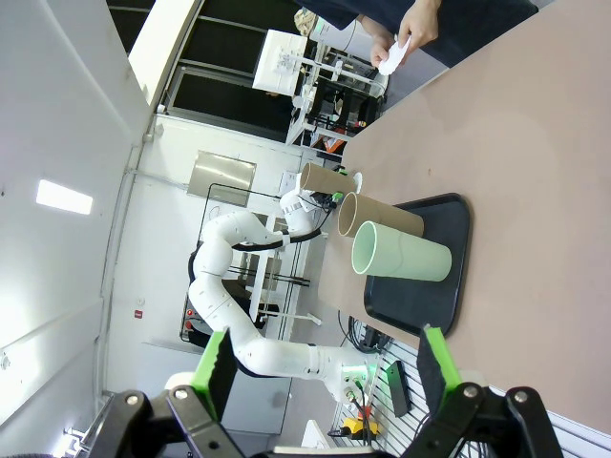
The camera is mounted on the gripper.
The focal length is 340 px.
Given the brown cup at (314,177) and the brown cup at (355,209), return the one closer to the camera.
The brown cup at (355,209)
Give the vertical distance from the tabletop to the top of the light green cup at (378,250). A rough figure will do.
165 mm
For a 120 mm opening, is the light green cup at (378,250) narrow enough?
Yes
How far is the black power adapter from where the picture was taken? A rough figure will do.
1009 mm
